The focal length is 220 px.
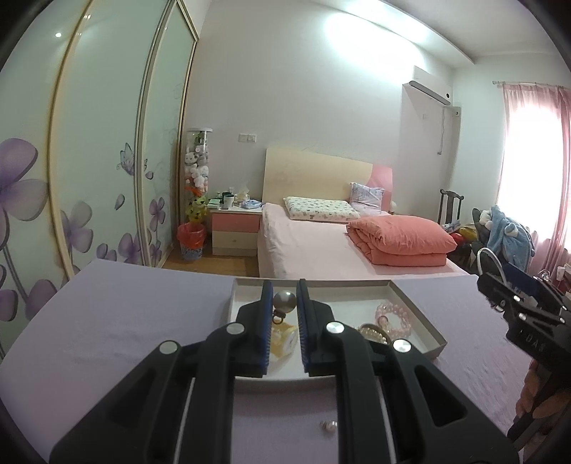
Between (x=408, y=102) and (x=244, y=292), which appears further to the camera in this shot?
(x=408, y=102)

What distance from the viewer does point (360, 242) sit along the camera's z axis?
4.757 feet

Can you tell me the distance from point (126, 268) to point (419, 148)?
10.069 feet

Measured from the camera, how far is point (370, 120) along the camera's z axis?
2107 mm

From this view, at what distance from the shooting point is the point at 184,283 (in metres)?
0.39

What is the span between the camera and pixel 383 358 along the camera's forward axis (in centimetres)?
6.2

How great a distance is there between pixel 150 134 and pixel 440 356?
1.79 meters

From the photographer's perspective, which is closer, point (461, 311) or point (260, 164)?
point (461, 311)

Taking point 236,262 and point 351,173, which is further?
point 351,173

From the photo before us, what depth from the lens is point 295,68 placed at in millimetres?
1806

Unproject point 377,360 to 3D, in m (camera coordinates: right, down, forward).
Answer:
(0.032, 0.044, 0.061)

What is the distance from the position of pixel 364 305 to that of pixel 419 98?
3.00 metres

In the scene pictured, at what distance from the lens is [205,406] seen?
1.56 inches

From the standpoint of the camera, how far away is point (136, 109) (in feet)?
3.21

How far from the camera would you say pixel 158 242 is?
1622 millimetres

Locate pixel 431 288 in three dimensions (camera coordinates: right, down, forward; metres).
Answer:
(0.381, 0.144, 0.462)

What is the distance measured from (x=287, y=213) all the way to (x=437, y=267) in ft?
4.35

